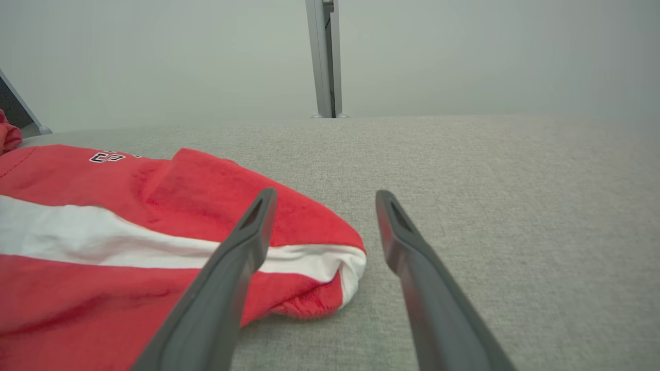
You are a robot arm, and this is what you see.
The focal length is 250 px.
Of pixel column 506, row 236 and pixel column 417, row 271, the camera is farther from pixel column 506, row 236.
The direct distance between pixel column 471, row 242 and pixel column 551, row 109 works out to 61 cm.
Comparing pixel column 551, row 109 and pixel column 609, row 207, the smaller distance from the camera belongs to pixel column 609, row 207.
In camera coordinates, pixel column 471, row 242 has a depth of 17 cm.
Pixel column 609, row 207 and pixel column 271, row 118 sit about 65 cm from each other.
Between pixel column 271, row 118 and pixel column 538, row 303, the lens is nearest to pixel column 538, row 303.
